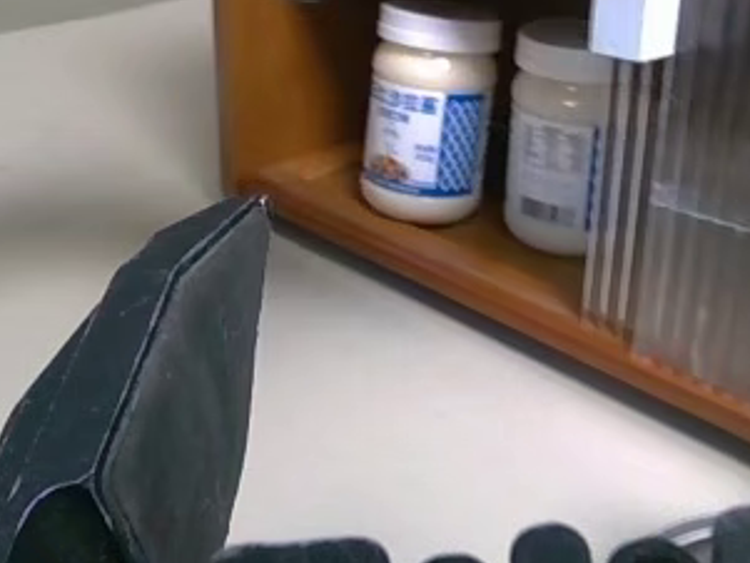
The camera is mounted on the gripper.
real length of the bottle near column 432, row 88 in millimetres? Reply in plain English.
In the real world, the longest dimension of the bottle near column 432, row 88 is about 98mm.

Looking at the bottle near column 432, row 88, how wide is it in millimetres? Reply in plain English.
The bottle near column 432, row 88 measures 54mm across.

